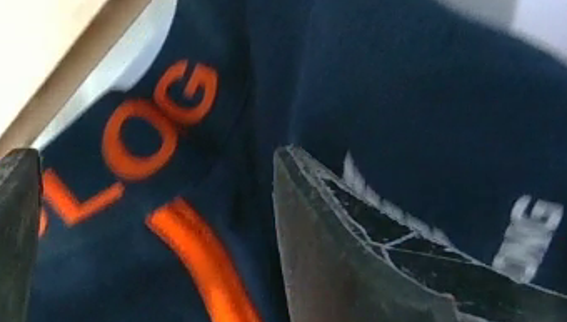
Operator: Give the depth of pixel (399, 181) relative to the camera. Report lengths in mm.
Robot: Looks like 141 mm.
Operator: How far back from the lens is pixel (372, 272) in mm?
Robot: Roughly 88 mm.
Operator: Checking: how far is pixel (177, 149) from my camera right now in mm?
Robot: I'd say 175 mm.
